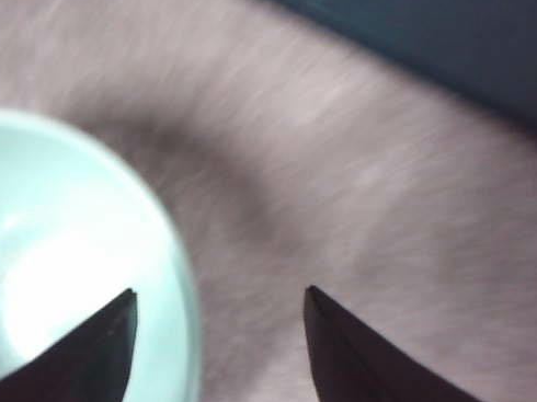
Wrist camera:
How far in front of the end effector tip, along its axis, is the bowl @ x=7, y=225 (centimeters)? 5.7 cm
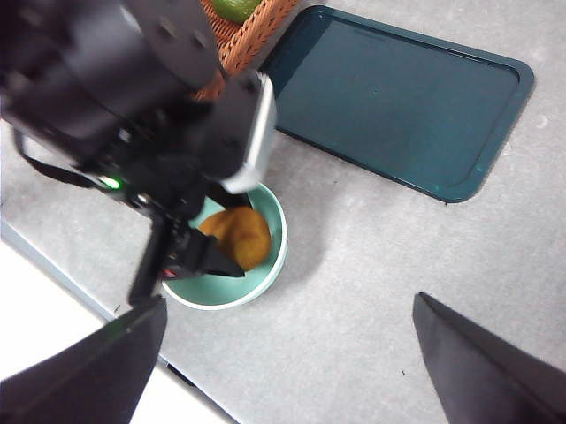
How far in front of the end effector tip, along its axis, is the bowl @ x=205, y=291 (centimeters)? 20.3 cm
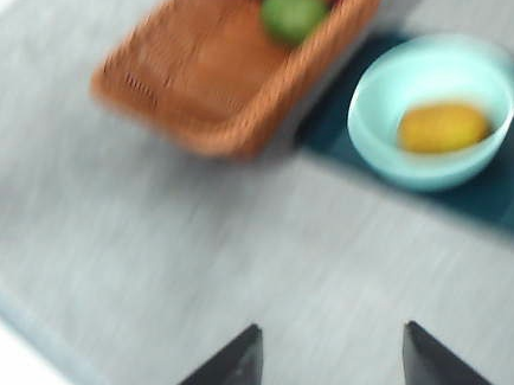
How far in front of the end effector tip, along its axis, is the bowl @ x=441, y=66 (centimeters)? 33.6 cm
